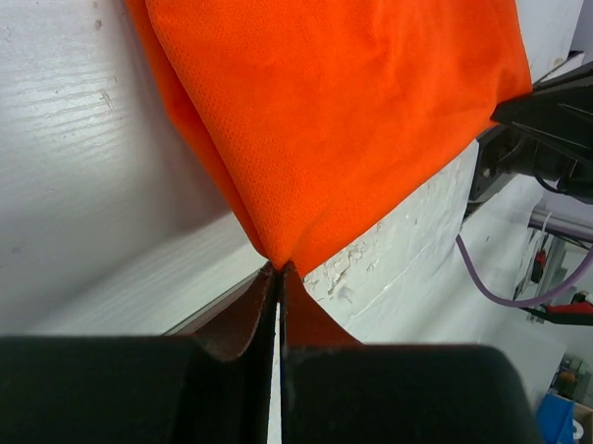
The point at 488,71 is at a depth of twenty-three centimetres.
The point at 583,152 is at a depth of twenty-five centimetres.
The point at 531,69 is at a depth of forty-seven centimetres.
The point at 84,288 is at a depth of fifteen centimetres.
The point at 497,49 is at a depth of twenty-three centimetres.
The point at 241,116 is at a depth of fourteen centimetres.
The distance from the camera to the point at 250,132 is fourteen centimetres.
The direct distance between the point at 583,152 and the point at 241,116 works out to twenty-four centimetres.
